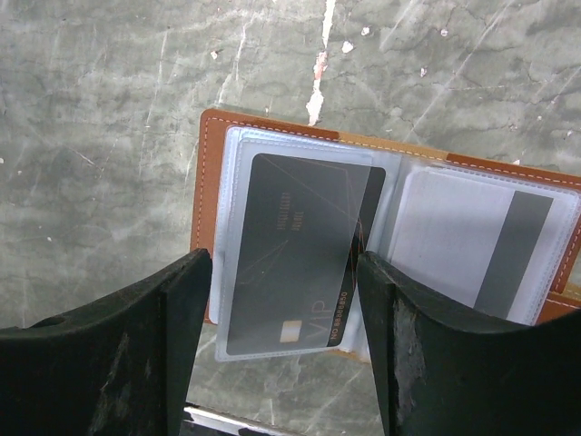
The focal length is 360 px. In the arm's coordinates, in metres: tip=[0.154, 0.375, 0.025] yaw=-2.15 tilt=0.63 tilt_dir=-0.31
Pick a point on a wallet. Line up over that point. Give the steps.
Wallet: at (293, 199)
Spot straight below the gripper: (289, 255)
Gap right in the image ≈ 0.002 m
Gap up in the image ≈ 0.024 m
Image right, in the arm's axes = (cos(yaw), sin(yaw)) = (cos(-2.15), sin(-2.15)) = (-0.547, -0.837)
Image up, in the arm's axes = (-sin(yaw), cos(yaw)) = (0.837, -0.547)
Move = gap right × image right + gap up × image up = 0.002 × (-0.547, -0.837) + 0.024 × (0.837, -0.547) = (0.019, -0.015) m
Target = tip + move = (0.154, 0.375) + (0.019, -0.015) = (0.173, 0.360) m
Length of the move = √(0.019² + (-0.015)²) = 0.024 m
Lined up before the move (within 0.02 m)? 0.024 ≥ 0.02, so no
